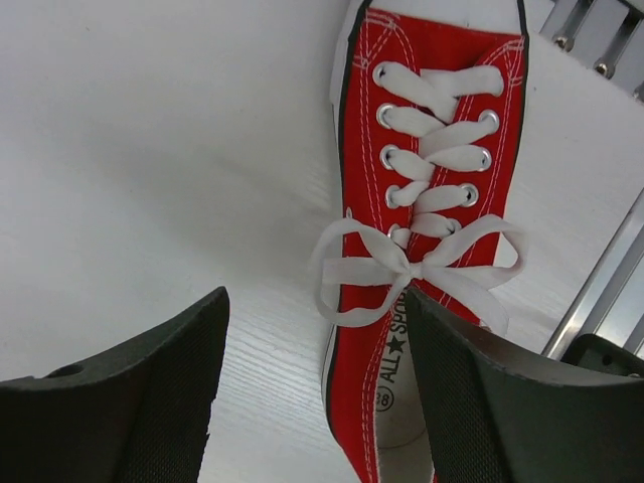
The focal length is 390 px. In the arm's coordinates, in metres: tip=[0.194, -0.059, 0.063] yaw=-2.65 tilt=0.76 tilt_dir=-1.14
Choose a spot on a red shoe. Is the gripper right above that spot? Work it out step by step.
Red shoe: pixel (428, 86)
Spot straight below the gripper: (309, 271)
Gap right in the image ≈ 0.047 m
Gap up in the image ≈ 0.082 m
Image right, in the arm's axes = (cos(yaw), sin(yaw)) = (cos(-2.65), sin(-2.65)) = (-0.882, -0.472)
Image up, in the arm's axes = (-sin(yaw), cos(yaw)) = (0.472, -0.882)
Move = gap right × image right + gap up × image up = 0.047 × (-0.882, -0.472) + 0.082 × (0.472, -0.882) = (-0.003, -0.095) m
Goal = tip + move = (0.194, -0.059) + (-0.003, -0.095) = (0.191, -0.154) m
Length of the move = √((-0.003)² + (-0.095)²) = 0.095 m
Lined up (within 0.02 m)? 0.095 ≥ 0.02, so no
